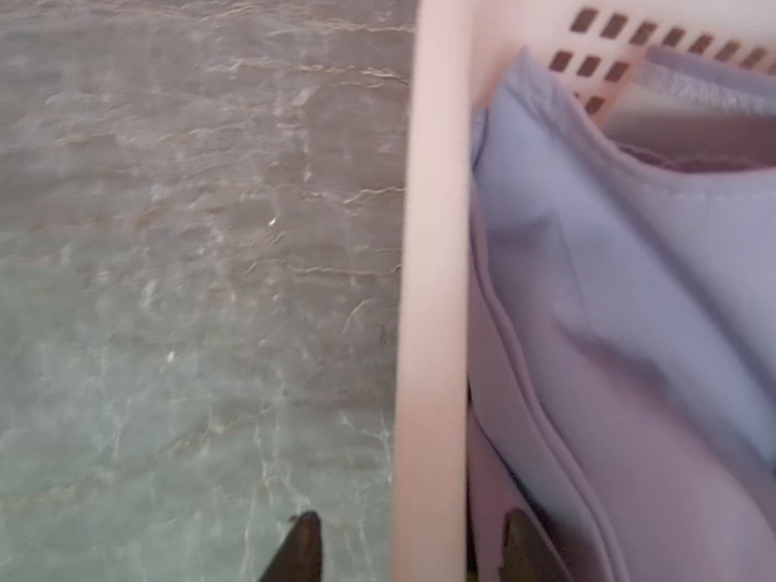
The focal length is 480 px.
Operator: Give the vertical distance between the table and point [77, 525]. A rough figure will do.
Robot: Its height is 0 mm.
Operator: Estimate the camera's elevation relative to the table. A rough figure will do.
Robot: The camera is at 194 mm.
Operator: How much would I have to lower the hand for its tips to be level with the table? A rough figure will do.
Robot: The tips are 92 mm up.
